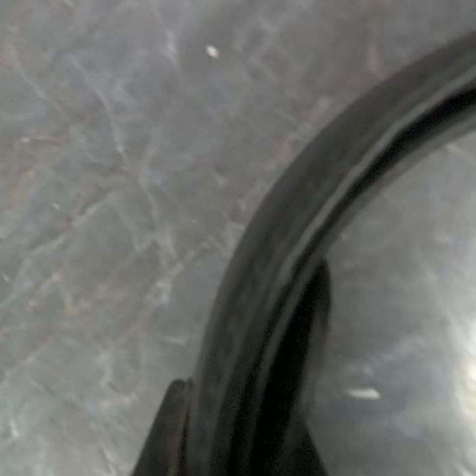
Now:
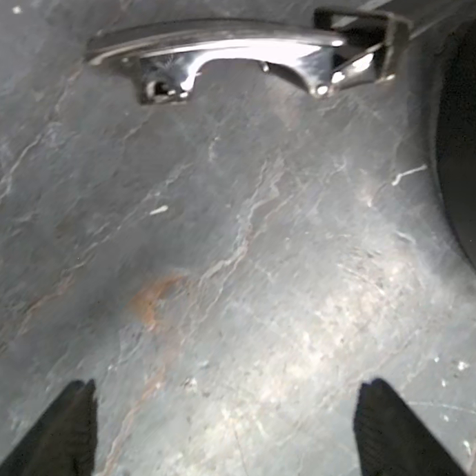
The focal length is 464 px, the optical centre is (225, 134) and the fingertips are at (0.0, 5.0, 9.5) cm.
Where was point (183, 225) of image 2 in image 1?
[400, 430]
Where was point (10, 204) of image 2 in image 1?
[164, 316]
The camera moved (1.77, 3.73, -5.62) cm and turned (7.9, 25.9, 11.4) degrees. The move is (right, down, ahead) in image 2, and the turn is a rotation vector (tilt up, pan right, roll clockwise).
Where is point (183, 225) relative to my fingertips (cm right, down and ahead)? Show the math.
In image 1: (400, 430)
Lens distortion: small
With the camera's turn undone = (400, 430) rotated by (-7.9, -25.9, -11.4) degrees = (250, 474)
Disparity in y = 474 - 225 = 249 px
Pixels from centre = 474 - 134 = 340 px
Depth = (focal length * move down - pixels from centre * move ahead) / disparity = (464 * 3.73 - 340 * (-5.62)) / 249 = (1730.72 - (-1910.8)) / 249 = 3641.52 / 249 = 14.6 cm
Right of the camera: about -1.3 cm
Down from the camera: about 2.7 cm
Offset = (right, down, depth) - fingertips = (-1.3, 2.7, 14.6) - (0.0, 5.0, 9.5) = (-1.3, -2.3, 5.1) cm
Between the fingers? no
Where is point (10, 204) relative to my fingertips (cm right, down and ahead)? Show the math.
In image 1: (164, 316)
Lens distortion: small
With the camera's turn undone = (164, 316) rotated by (-7.9, -25.9, -11.4) degrees = (-36, 470)
Disparity in y = 470 - 204 = 266 px
Pixels from centre = 470 - 134 = 336 px
Depth = (focal length * move down - pixels from centre * move ahead) / disparity = (464 * 3.73 - 336 * (-5.62)) / 266 = (1730.72 - (-1888.32)) / 266 = 3619.04 / 266 = 13.6 cm
Right of the camera: about -6.3 cm
Down from the camera: about 1.9 cm
Offset = (right, down, depth) - fingertips = (-6.3, 1.9, 13.6) - (0.0, 5.0, 9.5) = (-6.3, -3.1, 4.1) cm
Between the fingers? no
